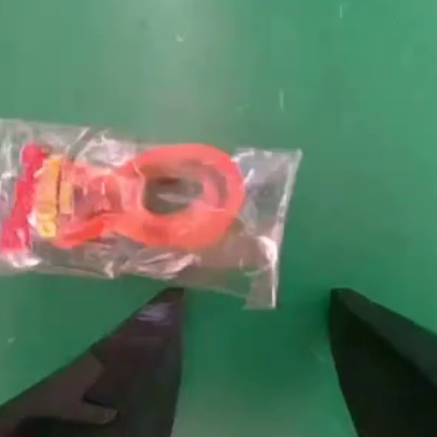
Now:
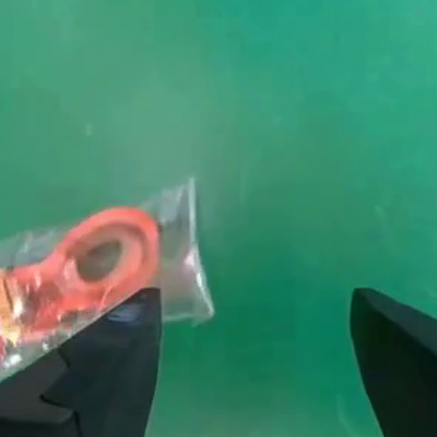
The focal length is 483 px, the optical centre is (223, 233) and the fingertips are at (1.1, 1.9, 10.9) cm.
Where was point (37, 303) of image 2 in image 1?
[86, 211]
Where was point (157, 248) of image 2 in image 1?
[235, 207]
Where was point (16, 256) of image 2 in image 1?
[81, 149]
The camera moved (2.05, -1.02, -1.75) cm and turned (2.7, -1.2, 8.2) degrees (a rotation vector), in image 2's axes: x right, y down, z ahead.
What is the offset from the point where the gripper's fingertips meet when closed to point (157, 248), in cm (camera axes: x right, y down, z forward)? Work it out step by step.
Match in image 1: (235, 207)
Lens distortion: small
Without the rotation = (235, 207) rotated by (-2.7, 1.2, -8.2) degrees = (243, 228)
Shift in x = 243 - 157 = 86 px
Pixels from centre = 243 - 223 = 20 px
Depth = (focal length * move right - pixels from centre * move ahead) / shift = (483 * 2.05 - 20 * (-1.75)) / 86 = (990.15 - (-35)) / 86 = 1025.15 / 86 = 11.9 cm
Right of the camera = (x - centre x) * depth / focal length = (157 - 223) * 11.9 / 483 = -1.6 cm
Down from the camera = (y - centre y) * depth / focal length = (248 - 233) * 11.9 / 483 = 0.4 cm
Offset = (right, down, depth) - fingertips = (-1.6, 0.4, 11.9) - (1.1, 1.9, 10.9) = (-2.7, -1.5, 1.0) cm
Is that point where the fingertips would close? maybe
